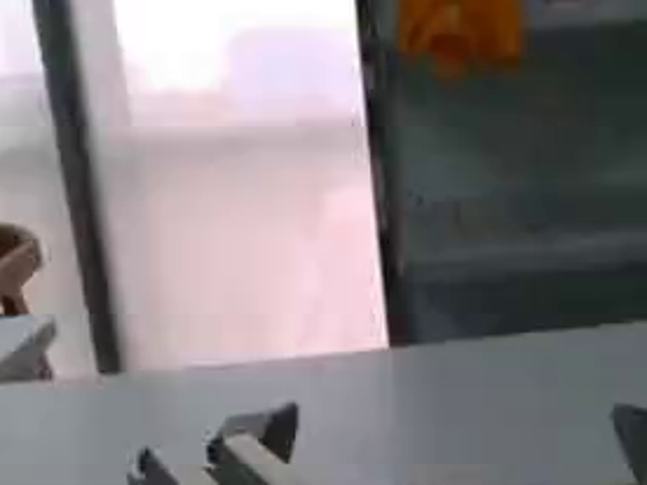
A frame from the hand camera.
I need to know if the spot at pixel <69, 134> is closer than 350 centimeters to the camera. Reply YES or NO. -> YES.
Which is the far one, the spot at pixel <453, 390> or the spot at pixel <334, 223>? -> spot at pixel <334, 223>
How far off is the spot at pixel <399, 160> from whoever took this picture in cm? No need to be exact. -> 152
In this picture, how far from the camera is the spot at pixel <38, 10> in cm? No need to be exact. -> 175
